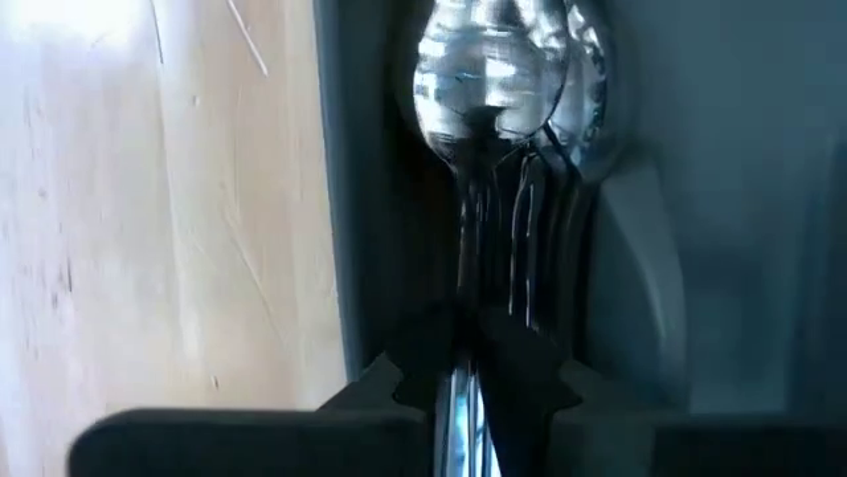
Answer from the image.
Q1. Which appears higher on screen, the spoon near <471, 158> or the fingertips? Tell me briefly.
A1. In the camera image, the spoon near <471, 158> appears higher than the fingertips.

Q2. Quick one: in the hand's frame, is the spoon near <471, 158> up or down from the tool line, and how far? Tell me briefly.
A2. You'd move 3.9cm up.

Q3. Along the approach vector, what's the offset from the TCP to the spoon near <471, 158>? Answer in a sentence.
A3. Only counting the approach direction, the spoon near <471, 158> is forward of the fingertip plane by 0.6cm.

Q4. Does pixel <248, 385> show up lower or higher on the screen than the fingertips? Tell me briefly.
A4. In the photo, pixel <248, 385> appears lower than the fingertips.

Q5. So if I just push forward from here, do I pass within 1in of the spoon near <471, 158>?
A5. No

